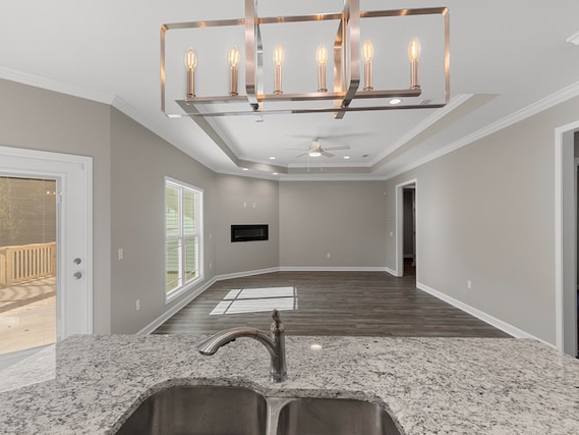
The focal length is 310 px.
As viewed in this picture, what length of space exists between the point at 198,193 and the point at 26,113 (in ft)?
11.4

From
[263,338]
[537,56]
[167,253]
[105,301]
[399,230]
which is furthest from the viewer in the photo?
[399,230]

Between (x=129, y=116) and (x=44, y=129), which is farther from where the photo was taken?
(x=129, y=116)

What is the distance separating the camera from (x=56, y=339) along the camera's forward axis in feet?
8.83

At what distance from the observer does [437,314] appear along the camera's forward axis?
176 inches

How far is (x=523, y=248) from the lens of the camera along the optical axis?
3.56 metres

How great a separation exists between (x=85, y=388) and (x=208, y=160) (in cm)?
532

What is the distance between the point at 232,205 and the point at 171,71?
4745 mm

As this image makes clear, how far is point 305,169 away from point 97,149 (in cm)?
548

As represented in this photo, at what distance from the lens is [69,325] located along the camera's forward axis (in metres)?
2.75

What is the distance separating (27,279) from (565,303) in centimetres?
493

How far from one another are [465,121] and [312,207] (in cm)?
471

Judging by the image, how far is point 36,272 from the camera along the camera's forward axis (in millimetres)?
2588

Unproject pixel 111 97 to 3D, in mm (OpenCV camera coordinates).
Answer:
(-1703, -1147, 2898)

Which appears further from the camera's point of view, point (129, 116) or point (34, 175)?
point (129, 116)

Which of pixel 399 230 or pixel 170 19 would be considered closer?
pixel 170 19

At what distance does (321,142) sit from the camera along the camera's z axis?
17.9ft

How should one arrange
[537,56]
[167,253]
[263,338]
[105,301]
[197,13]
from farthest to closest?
1. [167,253]
2. [105,301]
3. [537,56]
4. [197,13]
5. [263,338]

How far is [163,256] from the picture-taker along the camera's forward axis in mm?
4219

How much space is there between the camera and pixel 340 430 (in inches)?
37.0

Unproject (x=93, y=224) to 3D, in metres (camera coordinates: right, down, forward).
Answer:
(-1.85, 0.07, 2.85)

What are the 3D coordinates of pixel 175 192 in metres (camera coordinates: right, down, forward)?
(-1.88, -0.42, 5.03)

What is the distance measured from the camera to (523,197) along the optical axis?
354 centimetres
